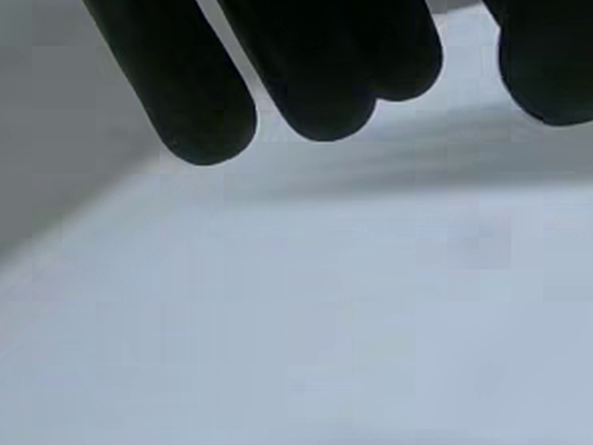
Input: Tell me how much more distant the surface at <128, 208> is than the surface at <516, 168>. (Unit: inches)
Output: 11.4
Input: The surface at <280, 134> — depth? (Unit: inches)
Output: 26.4
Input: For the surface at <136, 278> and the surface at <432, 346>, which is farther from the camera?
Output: surface at <136, 278>
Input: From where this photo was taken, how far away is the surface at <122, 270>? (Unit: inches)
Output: 21.3
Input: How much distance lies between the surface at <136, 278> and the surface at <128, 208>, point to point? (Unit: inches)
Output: 7.1
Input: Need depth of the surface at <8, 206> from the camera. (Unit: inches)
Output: 28.9
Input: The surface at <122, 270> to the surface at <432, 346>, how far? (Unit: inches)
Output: 11.5
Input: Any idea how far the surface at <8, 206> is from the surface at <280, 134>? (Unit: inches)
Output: 9.9
